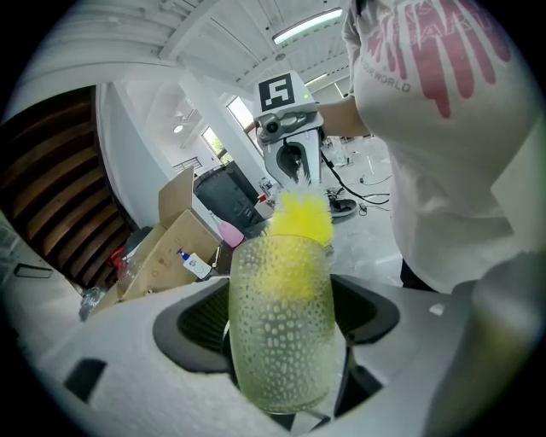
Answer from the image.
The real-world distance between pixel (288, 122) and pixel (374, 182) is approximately 80 inches.
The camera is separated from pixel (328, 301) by 3 inches.
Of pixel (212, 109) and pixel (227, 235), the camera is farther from pixel (212, 109).
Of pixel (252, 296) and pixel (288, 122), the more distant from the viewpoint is pixel (288, 122).
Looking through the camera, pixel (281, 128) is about 7 inches away.
